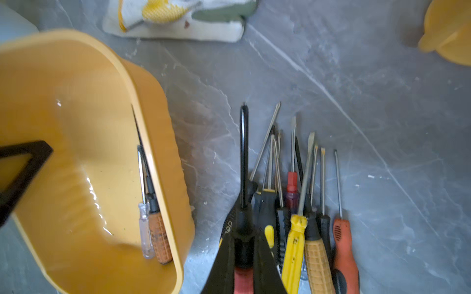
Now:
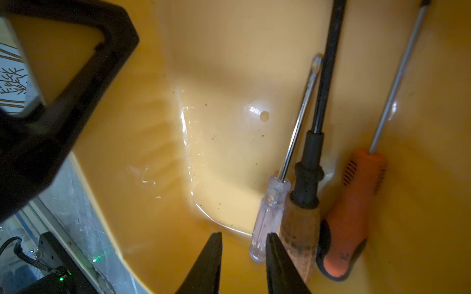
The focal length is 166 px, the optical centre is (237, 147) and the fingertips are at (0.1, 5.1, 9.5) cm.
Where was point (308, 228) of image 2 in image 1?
[157, 223]
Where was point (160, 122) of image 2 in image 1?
[74, 185]
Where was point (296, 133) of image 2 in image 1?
[143, 178]
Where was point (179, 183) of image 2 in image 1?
[93, 222]
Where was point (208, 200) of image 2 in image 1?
[117, 229]
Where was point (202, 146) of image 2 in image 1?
[103, 194]
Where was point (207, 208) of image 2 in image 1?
[117, 235]
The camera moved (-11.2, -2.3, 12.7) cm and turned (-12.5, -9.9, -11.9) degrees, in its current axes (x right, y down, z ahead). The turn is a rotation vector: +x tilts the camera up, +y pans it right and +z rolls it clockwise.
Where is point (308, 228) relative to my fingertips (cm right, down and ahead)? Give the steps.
Match in image 1: (157, 223)
Lens distortion: small
With the camera's turn undone = (157, 223) rotated by (12.5, 9.9, 11.9) degrees = (185, 167)
Parallax in x = 185 - 308 = -123 px
Pixels from centre = 185 - 237 = -52 px
Depth = (focal length * move right - pixels from centre * move ahead) / parallax = (166 * (-11.2) - (-52) * 12.7) / (-123) = (-1859.2 - (-660.4)) / (-123) = -1198.8 / (-123) = 9.7 cm
Right of the camera: about 4.2 cm
Down from the camera: about 4.5 cm
From the fingertips = (right, down, depth) - fingertips = (4.2, 4.5, 9.7) - (0.1, 5.1, 9.5) = (4.1, -0.6, 0.2) cm
Between the fingers? maybe
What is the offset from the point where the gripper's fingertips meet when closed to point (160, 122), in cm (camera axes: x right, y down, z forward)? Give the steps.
Match in image 1: (74, 185)
Lens distortion: small
With the camera's turn undone = (74, 185) rotated by (12.5, 9.9, 11.9) degrees = (123, 119)
Parallax in x = 123 - 160 = -37 px
Pixels from centre = 123 - 237 = -114 px
Depth = (focal length * move right - pixels from centre * move ahead) / parallax = (166 * (-11.2) - (-114) * 12.7) / (-37) = (-1859.2 - (-1447.8)) / (-37) = -411.4 / (-37) = 11.1 cm
Right of the camera = (x - centre x) * depth / focal length = (160 - 237) * 11.1 / 166 = -5.1 cm
Down from the camera = (y - centre y) * depth / focal length = (122 - 147) * 11.1 / 166 = -1.7 cm
From the fingertips = (right, down, depth) - fingertips = (-5.1, -1.7, 11.1) - (0.1, 5.1, 9.5) = (-5.2, -6.8, 1.6) cm
Between the fingers? no
